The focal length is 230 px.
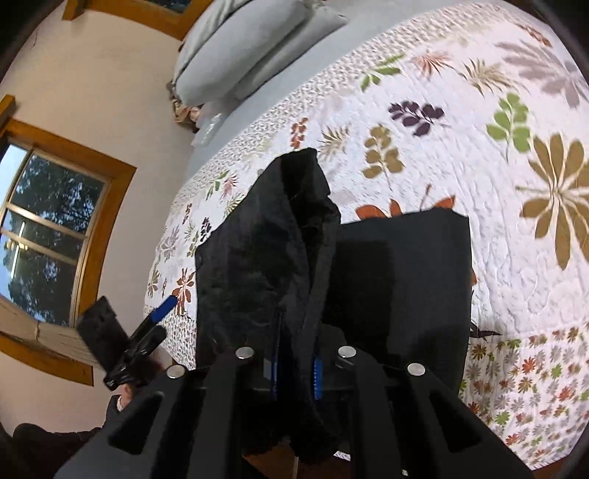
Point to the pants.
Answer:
[265, 240]

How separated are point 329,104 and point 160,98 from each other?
2.159 meters

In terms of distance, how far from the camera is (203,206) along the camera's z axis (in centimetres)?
71.5

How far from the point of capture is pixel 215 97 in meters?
0.818

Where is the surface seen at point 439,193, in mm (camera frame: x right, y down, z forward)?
(145, -57, 187)

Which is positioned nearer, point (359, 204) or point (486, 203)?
point (486, 203)

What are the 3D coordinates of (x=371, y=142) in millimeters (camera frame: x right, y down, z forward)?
(107, -150, 273)

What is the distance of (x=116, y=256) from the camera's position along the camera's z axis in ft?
4.091

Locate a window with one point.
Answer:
[48, 228]

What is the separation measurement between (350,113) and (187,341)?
62.6 centimetres

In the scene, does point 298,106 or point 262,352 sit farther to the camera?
point 298,106

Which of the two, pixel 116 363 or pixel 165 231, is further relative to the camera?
pixel 165 231

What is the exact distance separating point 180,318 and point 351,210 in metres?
0.541

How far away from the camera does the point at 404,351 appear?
13.2cm

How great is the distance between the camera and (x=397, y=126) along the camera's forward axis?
24.4 cm

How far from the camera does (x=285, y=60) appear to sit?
2.066 ft

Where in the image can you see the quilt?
[479, 147]

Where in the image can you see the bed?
[506, 276]

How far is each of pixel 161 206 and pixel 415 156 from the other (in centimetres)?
180.7

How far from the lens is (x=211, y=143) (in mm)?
951

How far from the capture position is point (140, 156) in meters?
1.436
